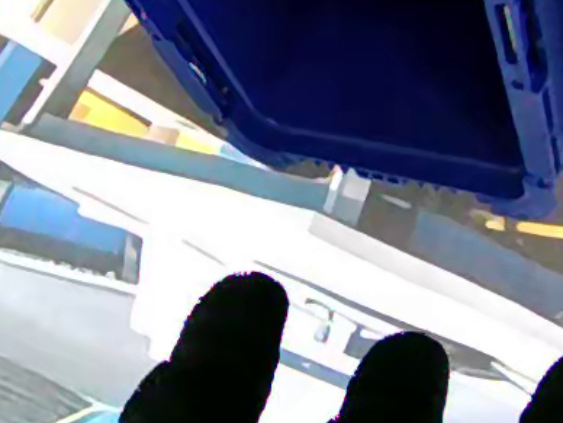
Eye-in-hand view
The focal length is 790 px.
How far does the surface at (x=280, y=199) lie from the point of view of this shot? No need to be exact. 0.45 metres
In this picture, how far from the camera is the surface at (x=66, y=227)? No need to be exact. 0.40 metres
How far is the surface at (x=179, y=255) from where the picture was taken? No need to be exact. 0.42 metres
how far away is the surface at (x=13, y=143) from the camera in this shot
No need to be exact. 0.40 metres
How much distance separates the camera from the surface at (x=96, y=53)? No need to be exact. 0.43 metres
So how far away from us is the surface at (x=161, y=323) in this picture? No need to be exact. 0.41 metres
